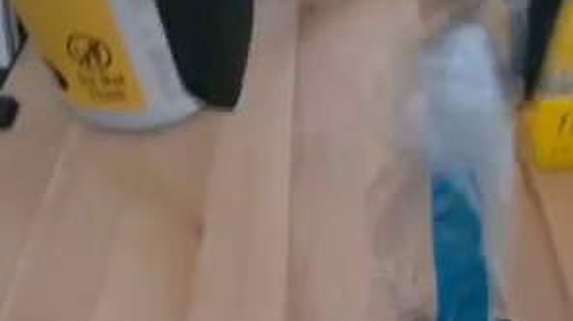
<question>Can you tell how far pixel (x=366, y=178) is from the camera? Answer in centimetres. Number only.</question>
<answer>36.1</answer>
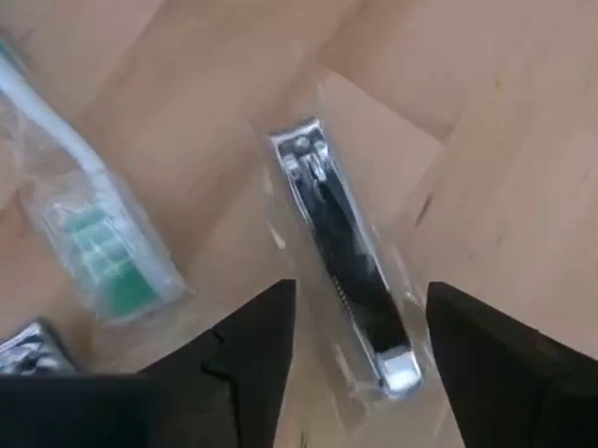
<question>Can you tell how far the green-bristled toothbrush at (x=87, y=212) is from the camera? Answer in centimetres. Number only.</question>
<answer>10.8</answer>
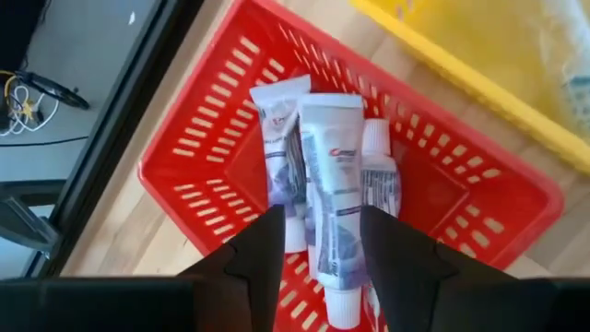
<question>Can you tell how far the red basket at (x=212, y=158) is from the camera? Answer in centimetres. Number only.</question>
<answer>18.9</answer>
